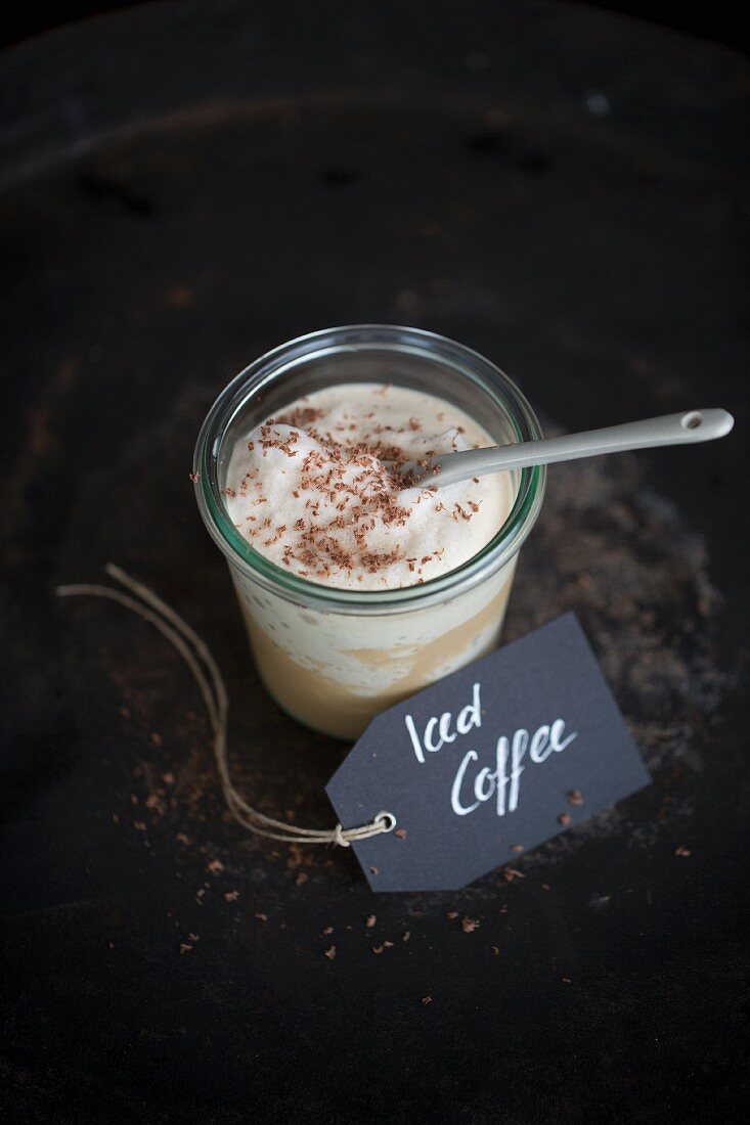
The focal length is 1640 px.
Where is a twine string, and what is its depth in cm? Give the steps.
Location: (215, 711)
Edges: (107, 566), (340, 846)
Size in the image = sqrt((340 - 107)**2 + (846 - 566)**2) = 364 px
Physical size ~ 10.6 cm
Distance from the camera = focal length * physical size / size in the image = 1640 * 10.6 / 364 = 47.8 cm
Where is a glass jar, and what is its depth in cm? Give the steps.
Location: (349, 625)
Edges: (353, 735), (380, 327)
Size in the image = sqrt((380 - 353)**2 + (735 - 327)**2) = 409 px
Physical size ~ 10.9 cm
Distance from the camera = focal length * physical size / size in the image = 1640 * 10.9 / 409 = 43.7 cm
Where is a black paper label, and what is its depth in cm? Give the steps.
Location: (489, 764)
Edges: (354, 845), (608, 689)
Size in the image = sqrt((608 - 354)**2 + (845 - 689)**2) = 298 px
Physical size ~ 8.0 cm
Distance from the camera = focal length * physical size / size in the image = 1640 * 8.0 / 298 = 44.0 cm
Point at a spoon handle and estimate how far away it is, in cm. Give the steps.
Location: (584, 445)
Edges: (425, 476), (734, 419)
Size in the image = sqrt((734 - 425)**2 + (476 - 419)**2) = 314 px
Physical size ~ 7.5 cm
Distance from the camera = focal length * physical size / size in the image = 1640 * 7.5 / 314 = 39.2 cm
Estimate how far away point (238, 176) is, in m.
0.57
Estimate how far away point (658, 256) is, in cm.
55.5
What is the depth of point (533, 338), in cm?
54.3
